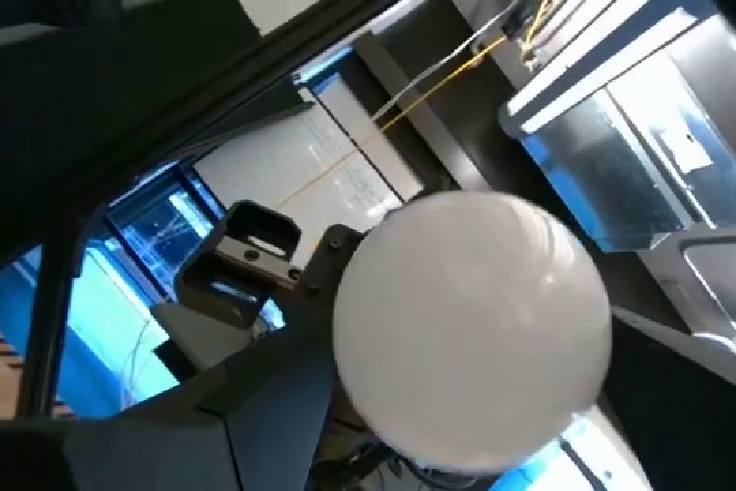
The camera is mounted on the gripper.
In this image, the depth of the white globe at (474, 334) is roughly 8.3 cm.
